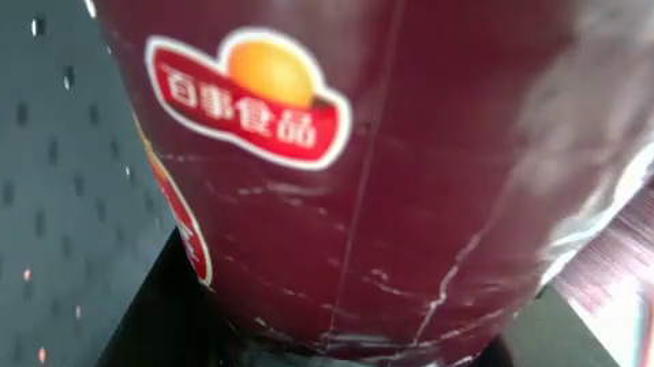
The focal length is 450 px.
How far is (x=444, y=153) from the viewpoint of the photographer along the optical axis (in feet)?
0.130

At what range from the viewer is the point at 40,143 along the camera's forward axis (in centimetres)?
17.8

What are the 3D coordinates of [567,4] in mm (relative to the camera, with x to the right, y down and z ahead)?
(17, -13, 33)

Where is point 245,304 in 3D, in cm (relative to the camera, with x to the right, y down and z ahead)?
(-1.2, 1.8, 6.4)

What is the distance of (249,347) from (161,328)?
0.016m

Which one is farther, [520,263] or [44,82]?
[44,82]

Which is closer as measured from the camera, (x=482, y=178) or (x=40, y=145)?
(x=482, y=178)

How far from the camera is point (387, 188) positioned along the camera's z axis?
4.3cm

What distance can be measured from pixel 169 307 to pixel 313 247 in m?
0.043

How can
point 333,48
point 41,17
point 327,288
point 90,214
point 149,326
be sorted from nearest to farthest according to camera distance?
point 333,48
point 327,288
point 149,326
point 41,17
point 90,214

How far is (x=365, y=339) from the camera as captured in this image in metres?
0.063

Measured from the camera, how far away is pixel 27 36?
156 millimetres

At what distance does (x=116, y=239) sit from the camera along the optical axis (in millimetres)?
246

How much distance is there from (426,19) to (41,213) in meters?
0.211

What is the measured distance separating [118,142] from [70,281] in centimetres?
7.9

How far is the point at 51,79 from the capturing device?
0.563 feet

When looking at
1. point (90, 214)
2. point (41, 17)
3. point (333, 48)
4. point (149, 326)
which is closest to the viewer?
point (333, 48)

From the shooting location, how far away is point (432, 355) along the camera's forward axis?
0.226ft

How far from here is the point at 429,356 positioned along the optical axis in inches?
2.73

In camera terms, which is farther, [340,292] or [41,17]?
[41,17]

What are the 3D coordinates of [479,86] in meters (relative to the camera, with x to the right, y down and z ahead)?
(0.012, -0.007, 0.035)

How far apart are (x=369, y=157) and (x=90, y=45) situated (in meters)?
0.185
